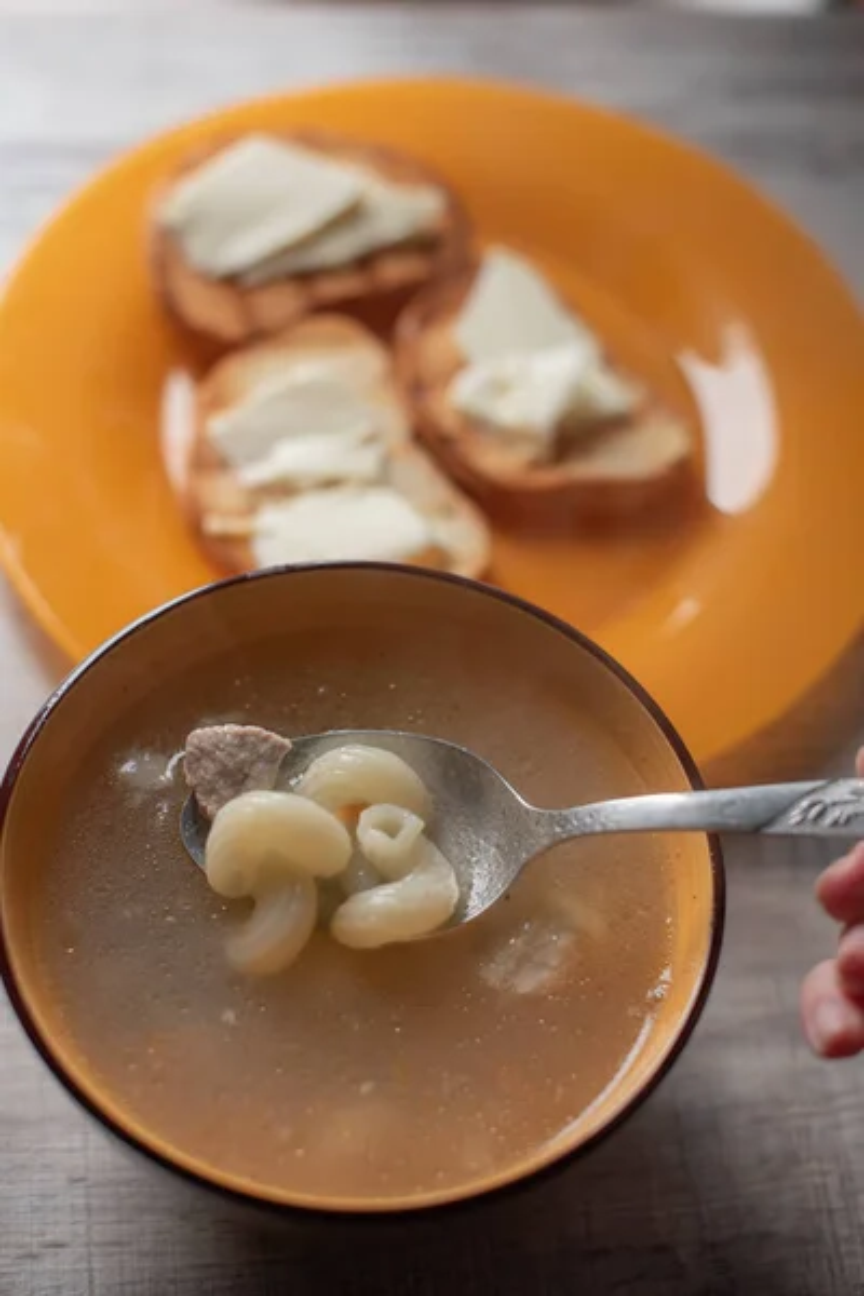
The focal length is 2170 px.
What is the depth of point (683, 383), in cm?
50.9
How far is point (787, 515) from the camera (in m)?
0.47
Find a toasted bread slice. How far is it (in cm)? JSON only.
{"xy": [312, 290], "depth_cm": 51.0}
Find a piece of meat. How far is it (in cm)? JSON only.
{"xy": [232, 763], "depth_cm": 35.7}
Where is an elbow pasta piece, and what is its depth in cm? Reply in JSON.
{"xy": [273, 871], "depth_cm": 35.2}
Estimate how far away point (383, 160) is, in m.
0.52
